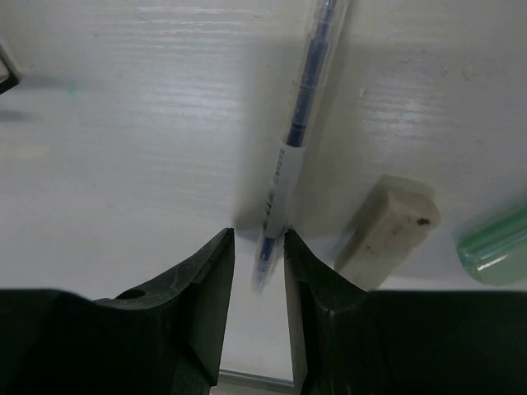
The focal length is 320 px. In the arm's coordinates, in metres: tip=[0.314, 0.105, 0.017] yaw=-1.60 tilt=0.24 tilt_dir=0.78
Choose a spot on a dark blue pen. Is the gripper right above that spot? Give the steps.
Dark blue pen: pixel (298, 124)
Spot straight below the gripper: (258, 235)
Error right in the image ≈ 0.015 m
Error up in the image ≈ 0.058 m
Image right, in the arm's axes = (cos(yaw), sin(yaw)) = (cos(-1.60), sin(-1.60)) = (-0.029, -1.000)
Image up, in the arm's axes = (-sin(yaw), cos(yaw)) = (1.000, -0.029)
Move = error right × image right + error up × image up = 0.015 × (-0.029, -1.000) + 0.058 × (1.000, -0.029) = (0.058, -0.017) m
New position = tip + move = (0.314, 0.105) + (0.058, -0.017) = (0.372, 0.088) m
Length of the move = √(0.058² + (-0.017)²) = 0.060 m
Lined up (within 0.02 m)? 0.060 ≥ 0.02, so no
